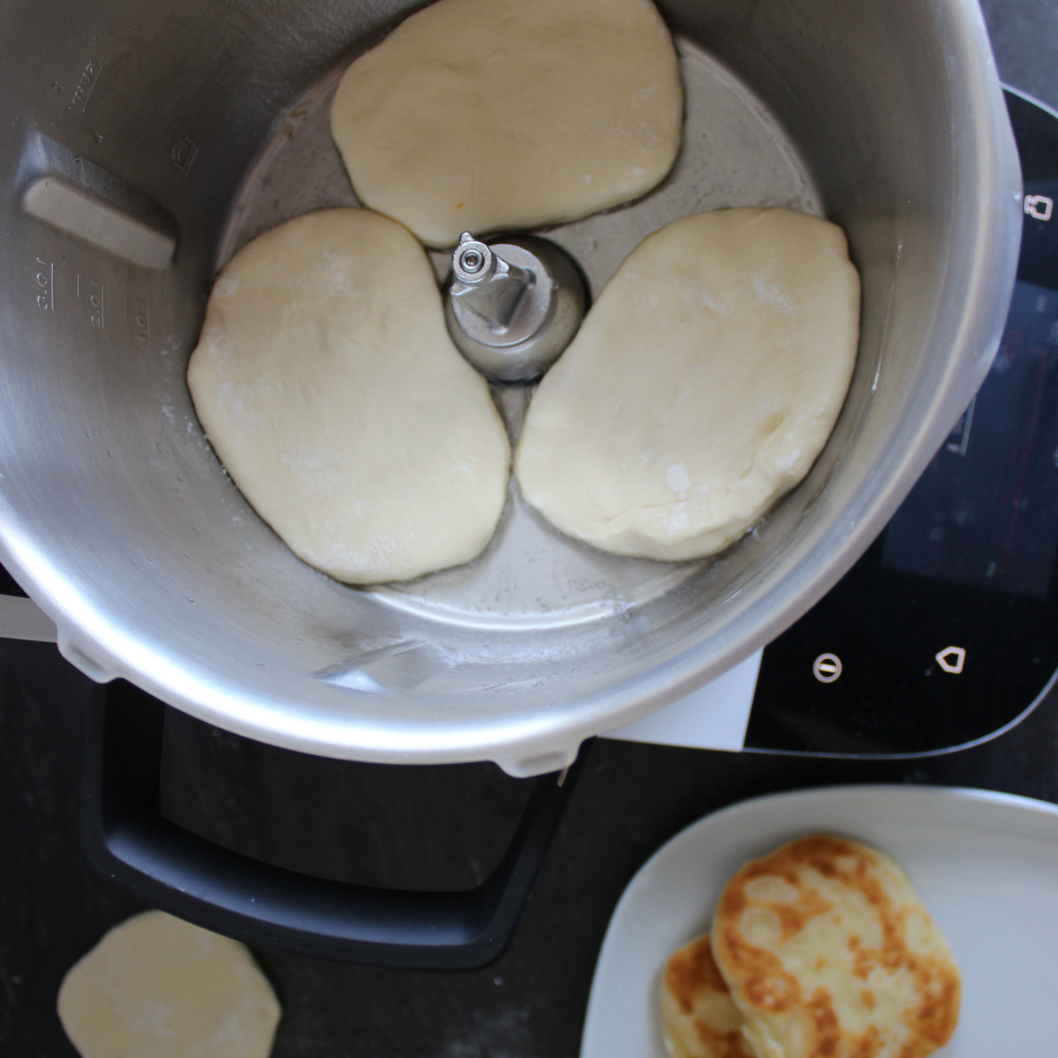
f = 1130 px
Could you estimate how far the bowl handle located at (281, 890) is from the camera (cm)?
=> 31.3
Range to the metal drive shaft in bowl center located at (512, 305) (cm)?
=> 34.0
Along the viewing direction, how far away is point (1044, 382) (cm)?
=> 34.5
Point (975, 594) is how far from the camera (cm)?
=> 34.6
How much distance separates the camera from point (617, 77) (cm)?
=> 34.7
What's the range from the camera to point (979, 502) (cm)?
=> 34.5
